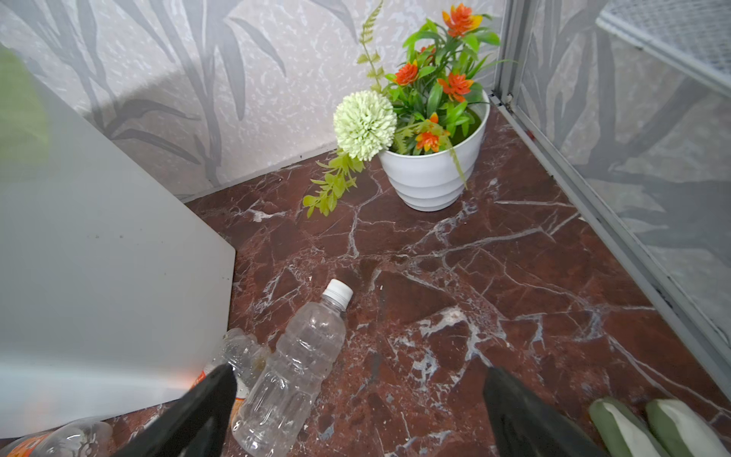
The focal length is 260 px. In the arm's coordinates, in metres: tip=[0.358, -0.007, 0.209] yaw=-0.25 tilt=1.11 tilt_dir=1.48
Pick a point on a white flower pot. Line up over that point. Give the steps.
White flower pot: at (431, 178)
Where the gripper would land: (414, 408)
Offset right in the image ~ 0.055 m
Offset up in the image ~ 0.195 m
Image right, in the arm's axes = (cos(yaw), sin(yaw)) = (cos(-0.25), sin(-0.25)) = (0.969, -0.247)
Image up, in the arm's axes = (-sin(yaw), cos(yaw)) = (0.247, 0.969)
Move = offset right * image right + offset up * image up = 0.055 * (0.969, -0.247) + 0.195 * (0.247, 0.969) = (0.101, 0.175) m
Target = tip + move = (0.358, -0.007) + (0.101, 0.175) = (0.459, 0.168) m
Distance to move = sqrt(0.101**2 + 0.175**2) = 0.202 m
Lined up before moving (within 0.02 m)? 0.202 >= 0.02, so no
